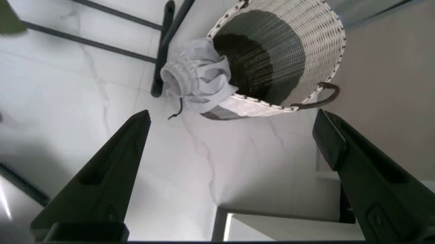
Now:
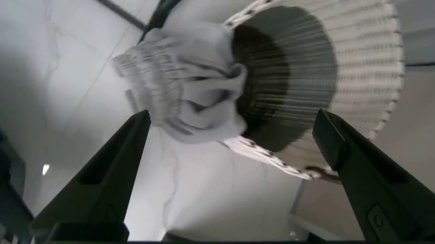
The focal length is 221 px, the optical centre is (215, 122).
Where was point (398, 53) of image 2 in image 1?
[333, 14]
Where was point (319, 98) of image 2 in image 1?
[296, 66]
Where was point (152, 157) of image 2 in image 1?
[189, 151]
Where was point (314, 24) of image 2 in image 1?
[270, 16]
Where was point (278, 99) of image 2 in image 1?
[268, 79]
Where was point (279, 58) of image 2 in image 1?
[257, 49]
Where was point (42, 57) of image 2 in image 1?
[98, 101]
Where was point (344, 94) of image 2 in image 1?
[311, 56]
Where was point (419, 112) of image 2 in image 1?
[388, 50]
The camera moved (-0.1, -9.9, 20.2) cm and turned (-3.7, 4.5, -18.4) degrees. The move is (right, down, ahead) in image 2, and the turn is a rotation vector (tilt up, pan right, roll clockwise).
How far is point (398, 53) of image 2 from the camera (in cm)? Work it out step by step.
Same point in image 1: (333, 14)
Lens distortion: small
With the camera's turn undone = (333, 14) rotated by (3.7, -4.5, 18.4) degrees = (344, 41)
Disparity in x = 344 - 398 = -54 px
Pixels from centre = 344 - 215 = 129 px
Depth = (focal length * move right - pixels from centre * move ahead) / disparity = (221 * (-0.1) - 129 * 20.2) / (-54) = (-22.1 - 2605.8) / (-54) = -2627.9 / (-54) = 48.7 cm
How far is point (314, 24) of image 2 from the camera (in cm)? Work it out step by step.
Same point in image 1: (270, 16)
Lens distortion: small
With the camera's turn undone = (270, 16) rotated by (3.7, -4.5, 18.4) degrees = (286, 21)
Disparity in x = 286 - 314 = -28 px
Pixels from centre = 286 - 215 = 71 px
Depth = (focal length * move right - pixels from centre * move ahead) / disparity = (221 * (-0.1) - 71 * 20.2) / (-28) = (-22.1 - 1434.2) / (-28) = -1456.3 / (-28) = 52.0 cm
